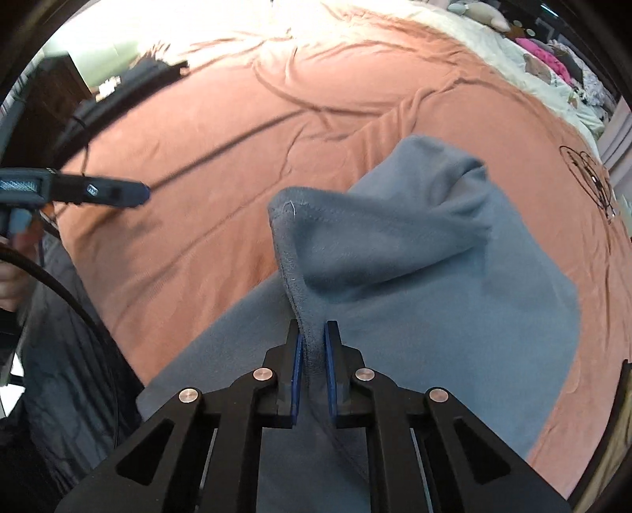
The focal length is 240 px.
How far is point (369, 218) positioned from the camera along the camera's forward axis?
143mm

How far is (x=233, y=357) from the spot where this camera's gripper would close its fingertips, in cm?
4.9

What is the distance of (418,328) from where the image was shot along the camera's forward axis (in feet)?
0.481

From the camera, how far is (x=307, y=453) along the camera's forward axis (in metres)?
0.109

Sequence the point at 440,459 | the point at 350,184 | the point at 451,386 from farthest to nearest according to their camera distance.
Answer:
the point at 350,184 → the point at 451,386 → the point at 440,459

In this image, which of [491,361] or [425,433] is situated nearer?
[425,433]

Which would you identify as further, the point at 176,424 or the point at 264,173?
the point at 264,173

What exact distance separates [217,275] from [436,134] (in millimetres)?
314

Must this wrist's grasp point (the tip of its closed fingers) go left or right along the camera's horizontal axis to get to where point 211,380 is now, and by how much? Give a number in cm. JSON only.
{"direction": "left", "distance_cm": 6.0}

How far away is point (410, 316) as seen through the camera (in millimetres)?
150

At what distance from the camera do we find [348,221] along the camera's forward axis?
5.51 inches

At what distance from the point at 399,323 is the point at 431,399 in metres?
0.084

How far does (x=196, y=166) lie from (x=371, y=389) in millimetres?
242

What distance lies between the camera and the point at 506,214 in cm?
18.8

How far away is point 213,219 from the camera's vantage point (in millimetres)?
189

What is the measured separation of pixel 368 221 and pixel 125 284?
0.628 feet

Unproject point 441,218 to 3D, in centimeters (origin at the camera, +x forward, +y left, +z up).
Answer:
(15.6, -8.8, 3.5)

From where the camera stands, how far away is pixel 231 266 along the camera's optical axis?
0.568 feet

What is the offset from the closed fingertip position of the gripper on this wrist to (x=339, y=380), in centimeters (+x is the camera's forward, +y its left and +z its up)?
(-4.9, -0.8, -0.2)

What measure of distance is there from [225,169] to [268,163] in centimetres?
4.2

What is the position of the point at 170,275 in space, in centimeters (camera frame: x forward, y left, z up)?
(16.8, 10.9, -0.6)

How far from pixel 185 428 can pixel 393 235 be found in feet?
0.468

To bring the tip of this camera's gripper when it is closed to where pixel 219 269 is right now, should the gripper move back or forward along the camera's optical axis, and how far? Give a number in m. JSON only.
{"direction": "forward", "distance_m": 0.043}

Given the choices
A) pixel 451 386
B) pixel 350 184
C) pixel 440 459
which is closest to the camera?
pixel 440 459

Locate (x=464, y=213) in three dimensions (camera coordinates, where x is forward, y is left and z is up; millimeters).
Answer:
(174, -122, 44)

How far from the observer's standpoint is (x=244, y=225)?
7.39 inches

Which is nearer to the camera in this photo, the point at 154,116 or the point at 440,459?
the point at 440,459
